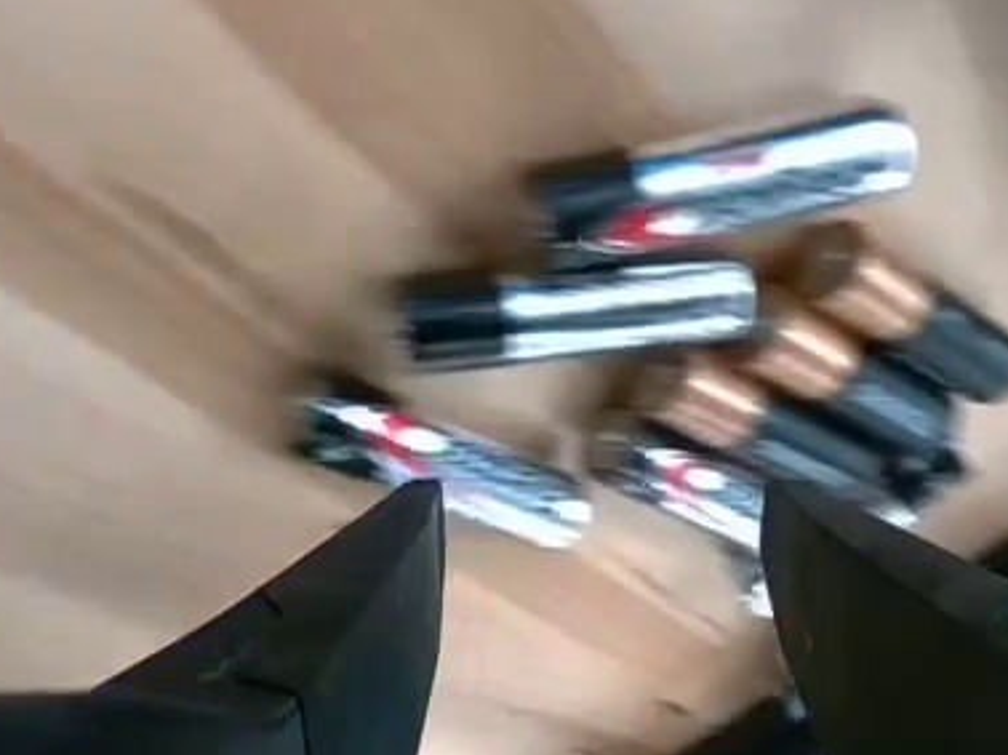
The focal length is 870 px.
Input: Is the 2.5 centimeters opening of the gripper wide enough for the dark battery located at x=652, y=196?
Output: Yes
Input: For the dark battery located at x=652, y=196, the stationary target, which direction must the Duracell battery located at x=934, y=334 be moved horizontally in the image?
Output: Left
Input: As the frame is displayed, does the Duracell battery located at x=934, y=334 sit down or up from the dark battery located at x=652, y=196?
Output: Down
